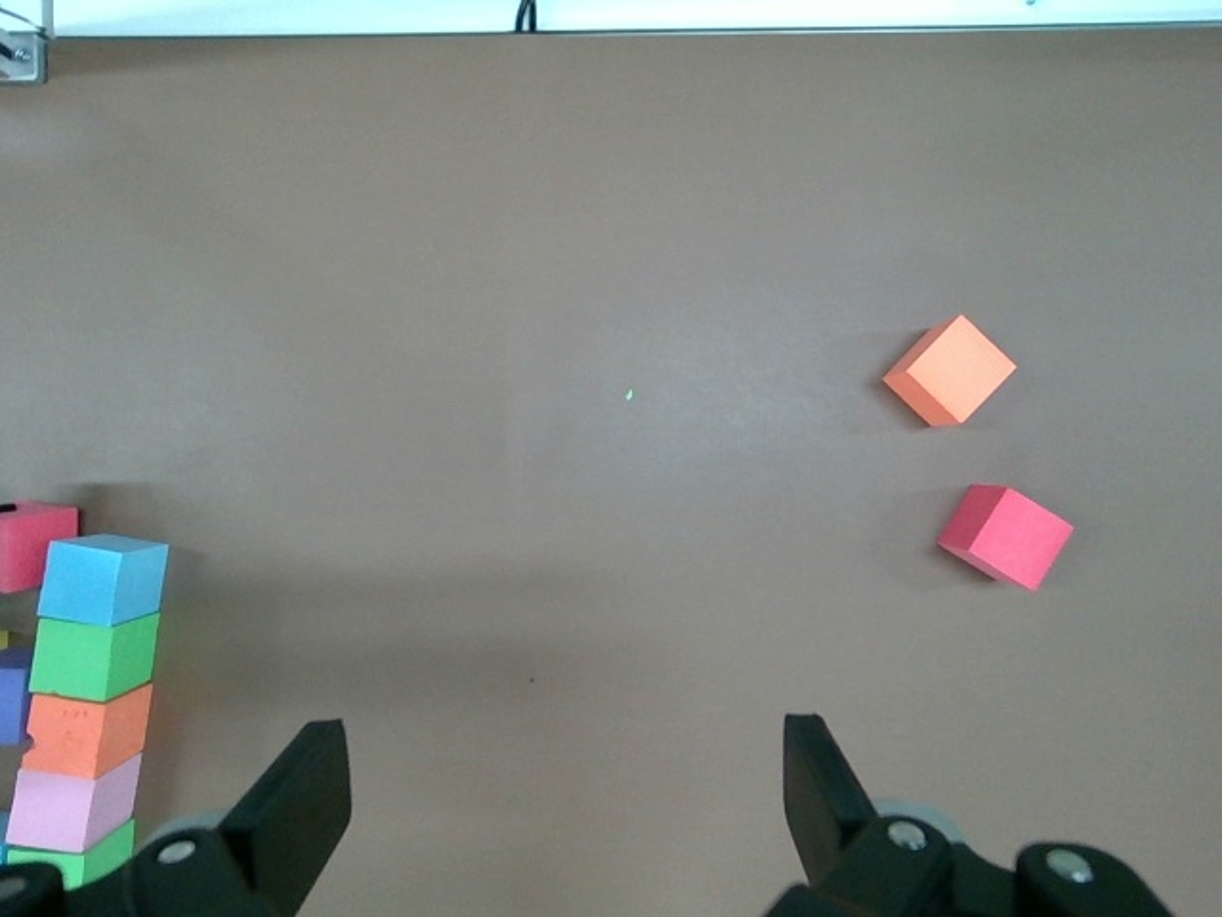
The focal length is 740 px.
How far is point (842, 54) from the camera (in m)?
0.631
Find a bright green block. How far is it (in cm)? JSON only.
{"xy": [107, 854], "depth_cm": 60.0}
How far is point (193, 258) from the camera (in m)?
0.637
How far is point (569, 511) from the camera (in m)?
0.634
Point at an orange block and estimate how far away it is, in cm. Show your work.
Location: (951, 367)
Endpoints: (913, 410), (984, 336)
Size in the image = √((984 - 913)² + (410 - 336)²) = 103 px
Physical size ≈ 7.8 cm
Depth = focal length × physical size / size in the image = 740 × 7.8 / 103 = 56.0 cm
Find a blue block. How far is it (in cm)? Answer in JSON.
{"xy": [104, 581], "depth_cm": 56.8}
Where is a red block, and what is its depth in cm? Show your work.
Location: (999, 530)
Endpoints: (983, 572), (1028, 496)
Size in the image = √((1028 - 983)² + (572 - 496)²) = 88 px
Physical size ≈ 6.8 cm
Depth = focal length × physical size / size in the image = 740 × 6.8 / 88 = 57.2 cm
